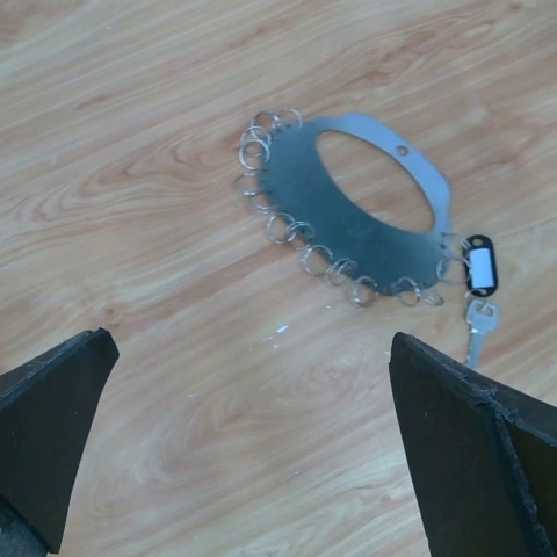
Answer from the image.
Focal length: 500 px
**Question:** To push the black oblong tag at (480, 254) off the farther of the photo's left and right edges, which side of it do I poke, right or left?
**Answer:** right

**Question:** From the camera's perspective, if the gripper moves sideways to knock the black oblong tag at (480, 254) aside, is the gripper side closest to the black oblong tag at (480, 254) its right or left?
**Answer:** right

